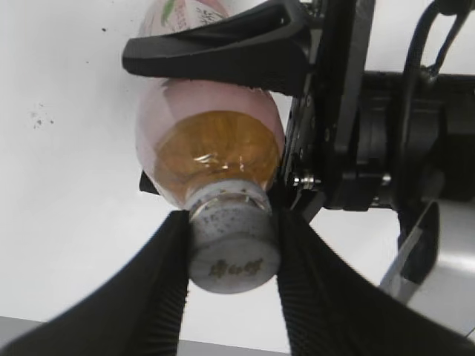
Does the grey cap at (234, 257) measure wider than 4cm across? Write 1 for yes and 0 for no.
0

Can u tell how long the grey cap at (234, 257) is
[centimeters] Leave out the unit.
3.5

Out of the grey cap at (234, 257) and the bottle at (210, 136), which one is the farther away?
bottle

